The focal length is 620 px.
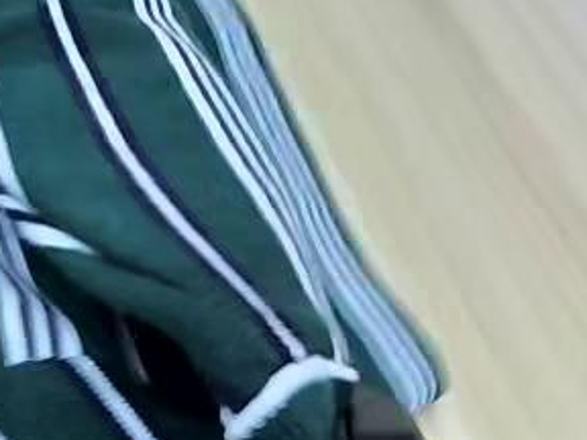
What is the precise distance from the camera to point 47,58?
169 millimetres

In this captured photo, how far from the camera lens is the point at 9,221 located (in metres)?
0.140

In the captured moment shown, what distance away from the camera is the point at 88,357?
4.70 inches

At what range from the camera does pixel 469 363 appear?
0.599 feet

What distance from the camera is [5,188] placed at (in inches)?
5.71
